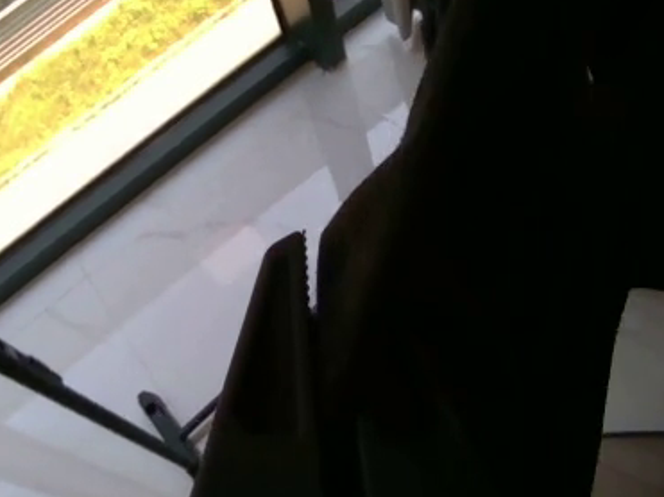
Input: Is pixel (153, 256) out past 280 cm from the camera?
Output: No
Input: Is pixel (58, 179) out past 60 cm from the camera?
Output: Yes
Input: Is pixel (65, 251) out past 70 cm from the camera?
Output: Yes
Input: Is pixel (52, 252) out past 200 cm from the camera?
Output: No
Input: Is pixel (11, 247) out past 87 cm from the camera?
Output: Yes
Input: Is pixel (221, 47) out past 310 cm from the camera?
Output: No
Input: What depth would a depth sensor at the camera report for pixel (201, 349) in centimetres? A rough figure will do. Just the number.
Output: 105
